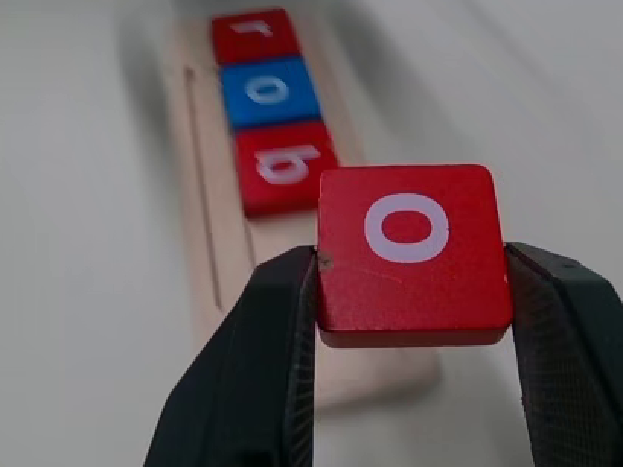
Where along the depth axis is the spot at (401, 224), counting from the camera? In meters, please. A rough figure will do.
0.10 metres
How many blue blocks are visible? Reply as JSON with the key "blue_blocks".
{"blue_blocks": 1}
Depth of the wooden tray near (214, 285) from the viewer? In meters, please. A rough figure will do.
0.18 metres
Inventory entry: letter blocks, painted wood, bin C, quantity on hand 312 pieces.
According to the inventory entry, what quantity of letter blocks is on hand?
312 pieces
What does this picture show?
A dark gripper holds a red block marked with a white ring-shaped character above a pale wooden tray that has more red and blue lettered blocks in it, on a white surface.
